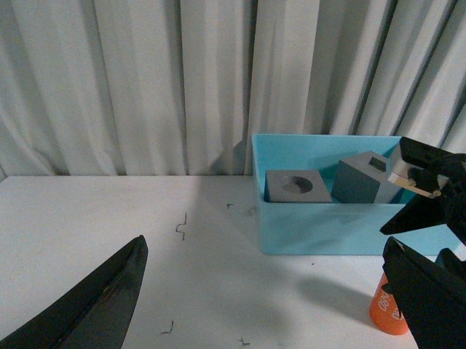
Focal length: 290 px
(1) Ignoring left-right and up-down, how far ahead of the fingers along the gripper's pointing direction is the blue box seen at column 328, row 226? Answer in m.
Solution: The blue box seen at column 328, row 226: 0.237 meters.
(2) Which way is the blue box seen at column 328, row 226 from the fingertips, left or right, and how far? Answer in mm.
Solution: Something like 123 millimeters right.
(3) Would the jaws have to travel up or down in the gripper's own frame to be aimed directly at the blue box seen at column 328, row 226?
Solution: You'd move down.
